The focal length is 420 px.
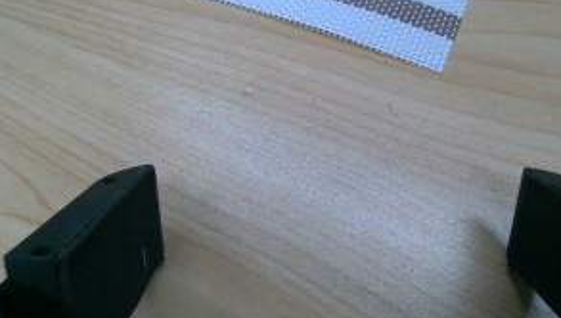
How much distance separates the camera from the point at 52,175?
11.4 centimetres

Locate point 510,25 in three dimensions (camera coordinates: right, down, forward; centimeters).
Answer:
(7.6, -4.4, 13.3)

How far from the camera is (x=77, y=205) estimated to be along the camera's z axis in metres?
0.07

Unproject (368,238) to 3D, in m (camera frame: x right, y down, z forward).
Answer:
(0.022, 0.020, 0.102)

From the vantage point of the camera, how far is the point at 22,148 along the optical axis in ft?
0.39

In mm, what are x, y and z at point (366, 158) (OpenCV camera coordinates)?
(23, 0, 112)

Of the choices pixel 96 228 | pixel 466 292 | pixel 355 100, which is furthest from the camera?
pixel 355 100

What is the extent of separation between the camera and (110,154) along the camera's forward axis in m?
0.12

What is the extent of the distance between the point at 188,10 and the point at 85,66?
0.124ft

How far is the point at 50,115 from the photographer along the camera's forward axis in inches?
4.84

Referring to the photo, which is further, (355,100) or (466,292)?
(355,100)

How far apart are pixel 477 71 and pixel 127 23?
11.3cm

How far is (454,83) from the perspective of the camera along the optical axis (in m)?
0.12

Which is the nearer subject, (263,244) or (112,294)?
(112,294)

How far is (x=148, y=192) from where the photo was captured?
0.08 m

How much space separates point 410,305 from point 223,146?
0.06 meters

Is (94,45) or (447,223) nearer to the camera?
(447,223)

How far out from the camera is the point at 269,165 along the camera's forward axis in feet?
0.37

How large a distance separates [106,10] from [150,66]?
0.03m

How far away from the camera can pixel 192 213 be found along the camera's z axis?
0.11 meters

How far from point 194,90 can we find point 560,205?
97mm

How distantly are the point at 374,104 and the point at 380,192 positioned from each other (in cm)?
2.8

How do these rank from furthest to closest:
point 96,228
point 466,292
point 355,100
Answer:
point 355,100 → point 466,292 → point 96,228
